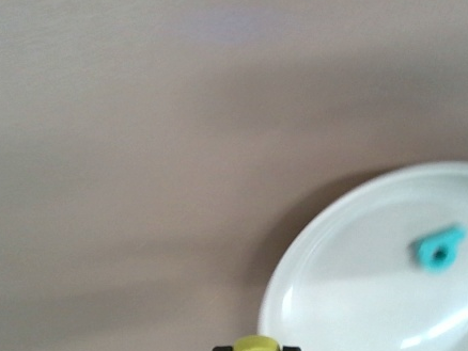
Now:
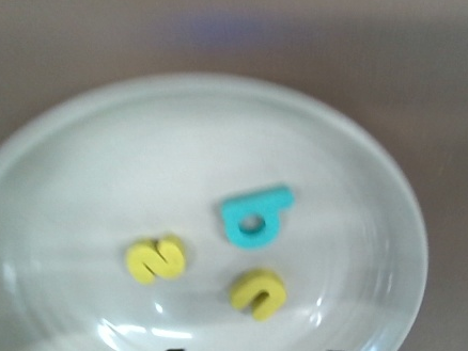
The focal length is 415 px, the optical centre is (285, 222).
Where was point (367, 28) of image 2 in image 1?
out of view
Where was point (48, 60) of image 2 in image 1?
[313, 163]
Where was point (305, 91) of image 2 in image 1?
out of view
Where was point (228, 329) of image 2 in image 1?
[414, 333]
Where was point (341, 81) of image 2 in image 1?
out of view
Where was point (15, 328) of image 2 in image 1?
hidden
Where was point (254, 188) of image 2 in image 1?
[437, 227]
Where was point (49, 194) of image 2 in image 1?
[311, 248]
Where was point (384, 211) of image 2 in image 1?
out of view
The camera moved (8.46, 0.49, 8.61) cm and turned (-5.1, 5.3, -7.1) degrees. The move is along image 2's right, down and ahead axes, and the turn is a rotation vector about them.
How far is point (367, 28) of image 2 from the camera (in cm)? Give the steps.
In image 1: out of view, so can't triangulate
Depth by eye: about 15.9 cm
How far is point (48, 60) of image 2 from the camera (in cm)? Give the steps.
In image 1: (313, 163)
Lens distortion: small
Corrected for the turn = (313, 163) rotated by (5.1, -5.3, 7.1) degrees = (284, 127)
Shift in x = 284 - 48 = 236 px
Pixels from centre = 284 - 285 = -1 px
Depth = (focal length * move right - pixels from centre * move ahead) / shift = (415 * 8.46 - (-1) * 8.61) / 236 = (3510.9 - (-8.61)) / 236 = 3519.51 / 236 = 14.9 cm
